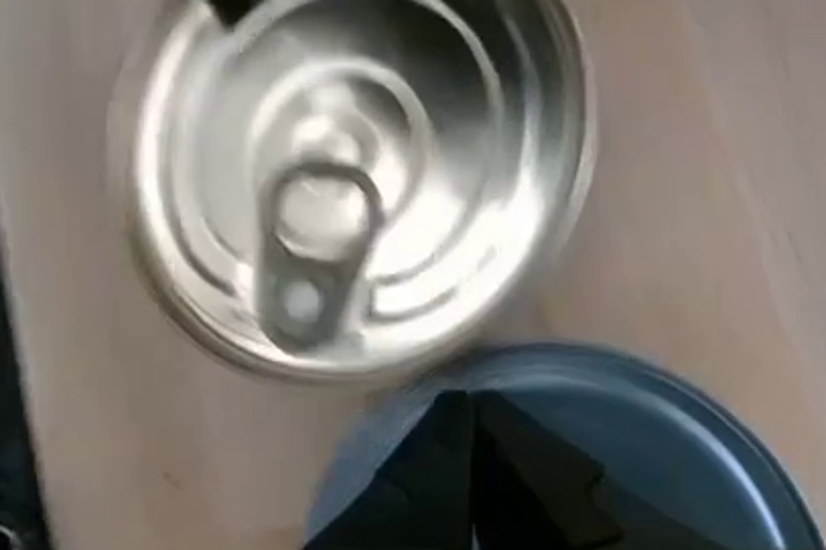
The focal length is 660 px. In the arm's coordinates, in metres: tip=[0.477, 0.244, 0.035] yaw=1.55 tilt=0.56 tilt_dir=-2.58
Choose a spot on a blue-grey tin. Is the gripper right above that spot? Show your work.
Blue-grey tin: pixel (646, 437)
Spot straight below the gripper: (513, 409)
Error right in the image ≈ 0.027 m
Error up in the image ≈ -0.002 m
Image right, in the arm's axes = (cos(yaw), sin(yaw)) = (cos(1.55), sin(1.55)) = (0.021, 1.000)
Image up, in the arm's axes = (-sin(yaw), cos(yaw)) = (-1.000, 0.021)
Move = error right × image right + error up × image up = 0.027 × (0.021, 1.000) + (-0.002) × (-1.000, 0.021) = (0.003, 0.027) m
Goal = tip + move = (0.477, 0.244) + (0.003, 0.027) = (0.480, 0.271) m
Distance to move = √(0.003² + 0.027²) = 0.027 m
Lined up (within 0.02 m)? 0.027 ≥ 0.02, so no
